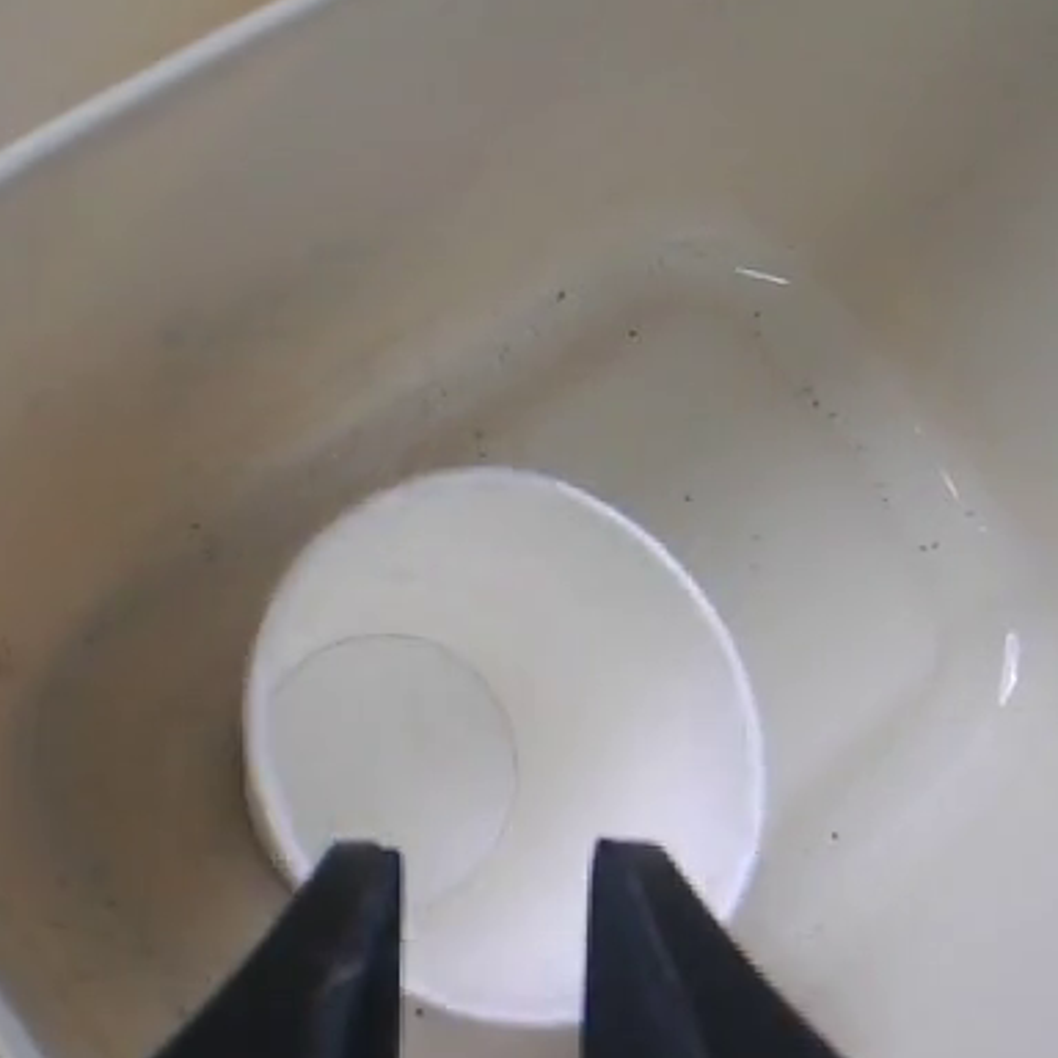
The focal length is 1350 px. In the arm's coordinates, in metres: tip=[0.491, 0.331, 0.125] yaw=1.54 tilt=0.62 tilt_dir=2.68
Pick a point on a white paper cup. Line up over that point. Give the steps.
White paper cup: at (508, 748)
Spot straight below the gripper: (273, 891)
Gap right in the image ≈ 0.040 m
Gap up in the image ≈ 0.027 m
Image right, in the arm's axes = (cos(yaw), sin(yaw)) = (cos(1.54), sin(1.54)) = (0.031, 1.000)
Image up, in the arm's axes = (-sin(yaw), cos(yaw)) = (-1.000, 0.031)
Move = gap right × image right + gap up × image up = 0.040 × (0.031, 1.000) + 0.027 × (-1.000, 0.031) = (-0.026, 0.041) m
Goal = tip + move = (0.491, 0.331) + (-0.026, 0.041) = (0.465, 0.372) m
Length of the move = √((-0.026)² + 0.041²) = 0.049 m
Lined up before the move (within 0.02 m)? 0.049 ≥ 0.02, so no
